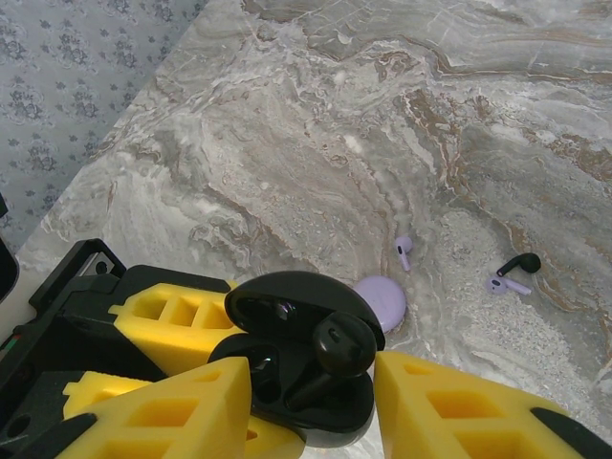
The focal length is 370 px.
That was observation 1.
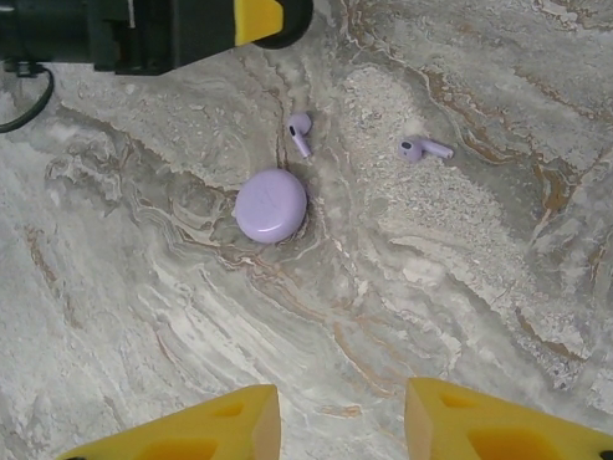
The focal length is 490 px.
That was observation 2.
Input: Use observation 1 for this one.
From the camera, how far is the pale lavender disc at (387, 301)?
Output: approximately 31.5 centimetres
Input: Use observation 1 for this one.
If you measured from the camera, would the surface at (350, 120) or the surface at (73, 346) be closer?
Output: the surface at (73, 346)
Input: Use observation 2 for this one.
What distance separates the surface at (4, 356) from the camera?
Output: approximately 41.3 centimetres
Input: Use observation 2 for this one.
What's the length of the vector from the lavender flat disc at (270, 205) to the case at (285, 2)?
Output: approximately 12.0 centimetres
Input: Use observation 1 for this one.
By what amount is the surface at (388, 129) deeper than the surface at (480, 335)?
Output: approximately 11.7 centimetres
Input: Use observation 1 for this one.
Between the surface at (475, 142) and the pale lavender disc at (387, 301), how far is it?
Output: approximately 18.3 centimetres
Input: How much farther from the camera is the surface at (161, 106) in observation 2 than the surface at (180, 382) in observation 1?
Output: 33.2 centimetres
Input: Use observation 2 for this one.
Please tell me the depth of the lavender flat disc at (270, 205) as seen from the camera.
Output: approximately 31.2 centimetres
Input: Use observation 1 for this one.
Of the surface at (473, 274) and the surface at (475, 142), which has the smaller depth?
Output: the surface at (473, 274)
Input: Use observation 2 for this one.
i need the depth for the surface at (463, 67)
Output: approximately 29.8 centimetres
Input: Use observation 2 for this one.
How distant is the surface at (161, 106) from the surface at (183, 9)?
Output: approximately 19.4 centimetres
